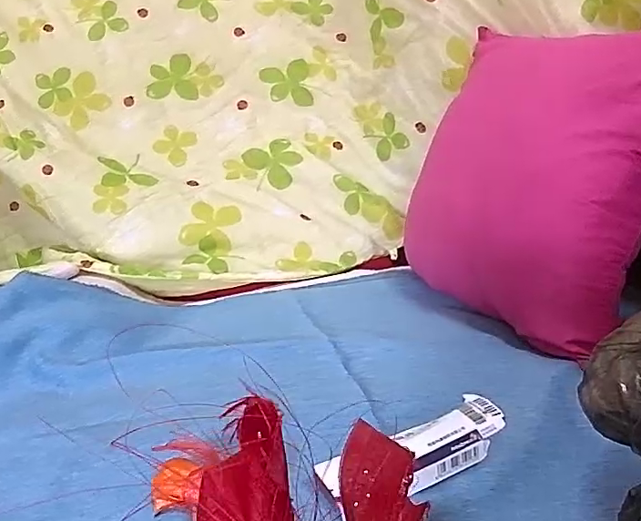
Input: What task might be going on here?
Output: Possibly tidying up a bed or sofa
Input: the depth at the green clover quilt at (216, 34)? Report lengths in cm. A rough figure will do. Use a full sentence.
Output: Seen from the camera, the green clover quilt at (216, 34) lies at a depth of 96 cm.
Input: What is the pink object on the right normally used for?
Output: It is a pillow, used for resting or leaning against.
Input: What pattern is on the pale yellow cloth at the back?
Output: It has green and yellow clover-like leaves or flowers with small reddish-brown dots.
